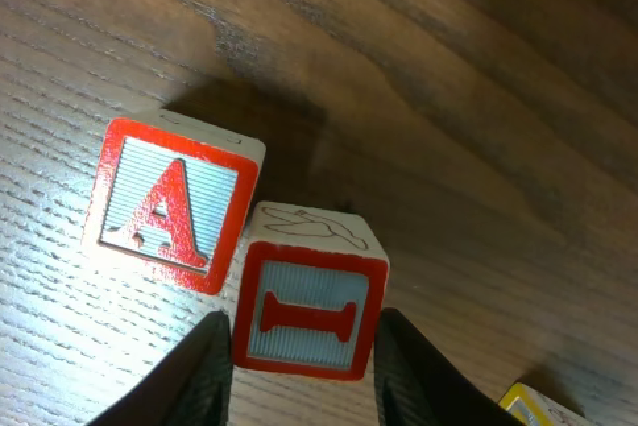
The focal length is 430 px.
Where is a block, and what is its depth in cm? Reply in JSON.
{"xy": [317, 260], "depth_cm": 8.7}
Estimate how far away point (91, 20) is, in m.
0.104
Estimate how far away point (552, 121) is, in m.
0.113
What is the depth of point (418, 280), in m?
0.121
